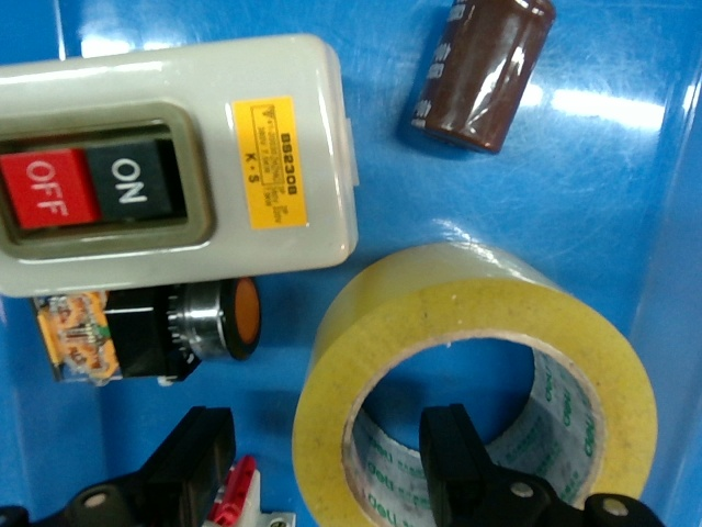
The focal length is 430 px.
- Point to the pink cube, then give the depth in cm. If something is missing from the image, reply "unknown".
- unknown
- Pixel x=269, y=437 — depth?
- It's about 18 cm away.
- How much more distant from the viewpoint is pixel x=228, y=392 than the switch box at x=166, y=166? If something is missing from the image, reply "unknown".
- My estimate is 8 cm.
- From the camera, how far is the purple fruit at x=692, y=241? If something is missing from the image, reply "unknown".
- unknown
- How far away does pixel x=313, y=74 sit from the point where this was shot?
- 10 cm, roughly.
